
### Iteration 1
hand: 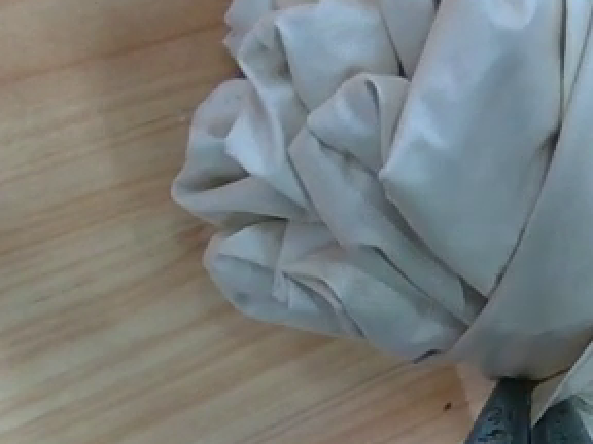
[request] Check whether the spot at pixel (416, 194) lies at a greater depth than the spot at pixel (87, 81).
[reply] No
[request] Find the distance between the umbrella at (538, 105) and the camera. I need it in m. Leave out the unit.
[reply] 0.102

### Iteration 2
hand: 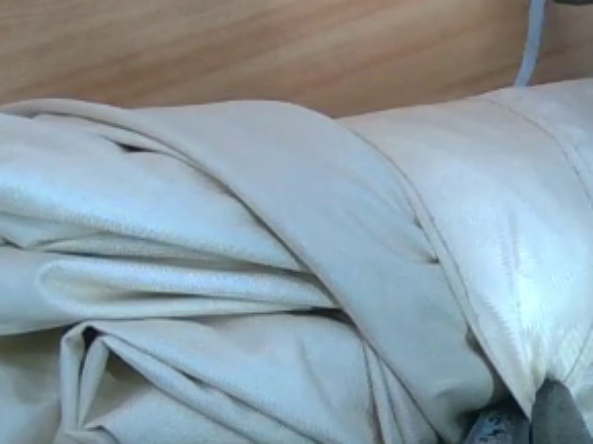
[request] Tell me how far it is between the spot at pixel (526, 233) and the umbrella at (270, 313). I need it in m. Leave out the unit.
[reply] 0.036

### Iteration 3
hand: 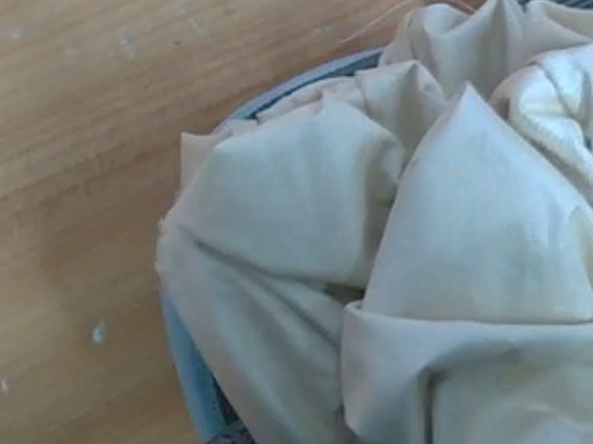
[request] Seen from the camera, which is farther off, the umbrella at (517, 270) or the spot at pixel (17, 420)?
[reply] spot at pixel (17, 420)
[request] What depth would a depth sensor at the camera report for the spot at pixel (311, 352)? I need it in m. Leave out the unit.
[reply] 0.114
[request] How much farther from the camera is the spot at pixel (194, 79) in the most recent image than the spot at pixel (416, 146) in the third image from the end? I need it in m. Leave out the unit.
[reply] 0.047
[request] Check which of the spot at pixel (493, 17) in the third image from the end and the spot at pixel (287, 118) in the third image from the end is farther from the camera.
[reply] spot at pixel (287, 118) in the third image from the end

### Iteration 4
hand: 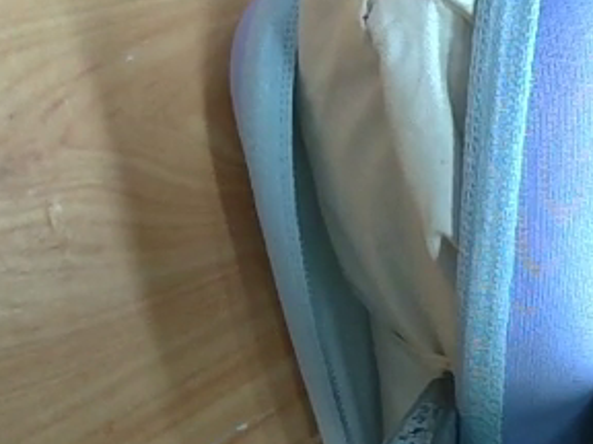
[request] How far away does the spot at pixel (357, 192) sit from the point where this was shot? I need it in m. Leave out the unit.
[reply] 0.138
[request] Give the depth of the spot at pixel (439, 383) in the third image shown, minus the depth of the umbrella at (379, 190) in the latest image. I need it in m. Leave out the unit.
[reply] -0.029
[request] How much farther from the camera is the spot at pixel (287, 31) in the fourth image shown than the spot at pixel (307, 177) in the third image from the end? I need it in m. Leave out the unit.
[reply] 0.027
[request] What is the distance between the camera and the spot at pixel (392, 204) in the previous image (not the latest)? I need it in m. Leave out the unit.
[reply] 0.111
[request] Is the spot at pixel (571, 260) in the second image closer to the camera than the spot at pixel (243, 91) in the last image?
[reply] Yes
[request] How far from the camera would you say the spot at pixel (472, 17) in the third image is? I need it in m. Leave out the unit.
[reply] 0.122
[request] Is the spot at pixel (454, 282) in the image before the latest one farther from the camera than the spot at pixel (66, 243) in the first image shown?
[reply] No
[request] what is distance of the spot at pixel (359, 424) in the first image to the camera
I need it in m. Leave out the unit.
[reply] 0.160
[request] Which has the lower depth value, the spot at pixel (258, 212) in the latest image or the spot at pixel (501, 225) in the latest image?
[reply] spot at pixel (501, 225) in the latest image
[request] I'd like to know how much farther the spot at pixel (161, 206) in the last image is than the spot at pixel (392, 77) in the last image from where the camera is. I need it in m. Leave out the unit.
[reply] 0.020
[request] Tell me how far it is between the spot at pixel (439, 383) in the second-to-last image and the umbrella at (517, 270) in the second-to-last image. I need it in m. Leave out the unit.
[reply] 0.017
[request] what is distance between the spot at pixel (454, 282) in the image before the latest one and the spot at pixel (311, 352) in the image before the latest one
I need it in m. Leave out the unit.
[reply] 0.021
